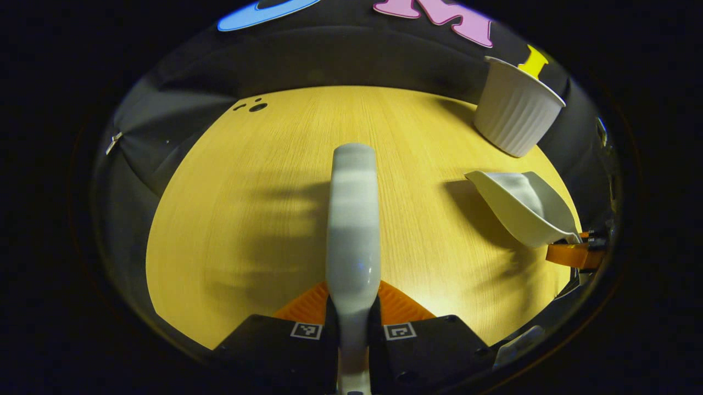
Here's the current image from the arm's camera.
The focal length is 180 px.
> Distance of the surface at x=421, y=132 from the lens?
about 29.1cm
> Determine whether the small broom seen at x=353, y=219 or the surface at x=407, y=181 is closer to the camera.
the small broom seen at x=353, y=219
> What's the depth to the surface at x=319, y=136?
about 27.7cm
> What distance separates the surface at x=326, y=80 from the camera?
about 40.7cm
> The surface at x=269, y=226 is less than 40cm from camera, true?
yep
